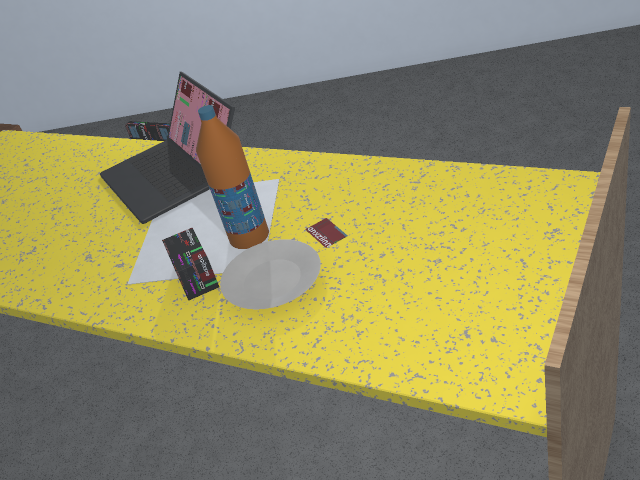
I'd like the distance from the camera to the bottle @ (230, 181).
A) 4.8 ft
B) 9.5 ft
A
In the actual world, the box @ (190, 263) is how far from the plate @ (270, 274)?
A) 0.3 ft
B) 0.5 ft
B
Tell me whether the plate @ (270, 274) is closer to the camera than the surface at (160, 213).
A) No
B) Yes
B
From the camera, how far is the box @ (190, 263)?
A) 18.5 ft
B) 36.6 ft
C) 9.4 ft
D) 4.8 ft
D
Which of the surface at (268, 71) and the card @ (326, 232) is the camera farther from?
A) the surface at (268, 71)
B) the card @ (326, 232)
A
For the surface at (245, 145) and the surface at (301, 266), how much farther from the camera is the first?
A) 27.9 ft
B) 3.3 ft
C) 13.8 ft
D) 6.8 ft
D
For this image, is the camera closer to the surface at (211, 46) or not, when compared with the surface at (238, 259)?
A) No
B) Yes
A
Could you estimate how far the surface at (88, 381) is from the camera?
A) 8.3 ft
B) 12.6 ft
A
